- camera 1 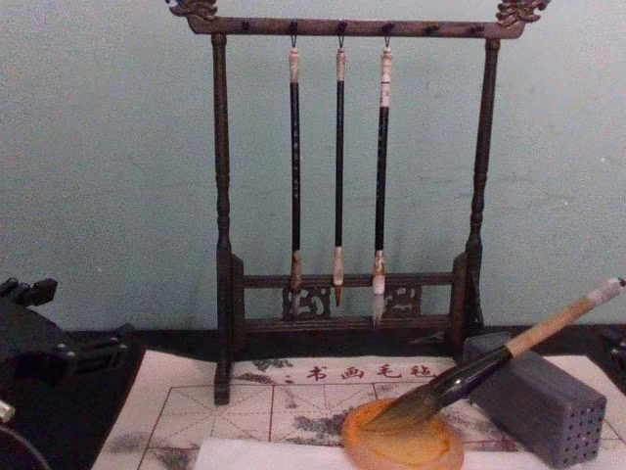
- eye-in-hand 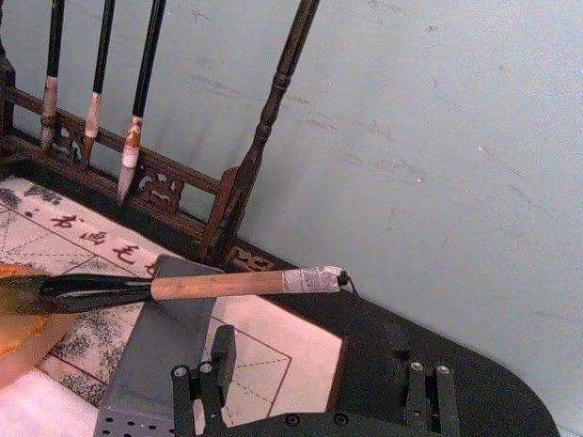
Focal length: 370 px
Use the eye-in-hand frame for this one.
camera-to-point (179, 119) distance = 17.1 inches.
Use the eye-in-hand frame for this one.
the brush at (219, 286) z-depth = 8.5 inches.
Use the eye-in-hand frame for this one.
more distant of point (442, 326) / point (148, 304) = Point (442, 326).
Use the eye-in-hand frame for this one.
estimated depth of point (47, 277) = 8.8 inches.
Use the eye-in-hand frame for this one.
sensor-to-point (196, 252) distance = 15.6 inches.
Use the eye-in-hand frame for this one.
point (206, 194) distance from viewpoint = 17.6 inches.
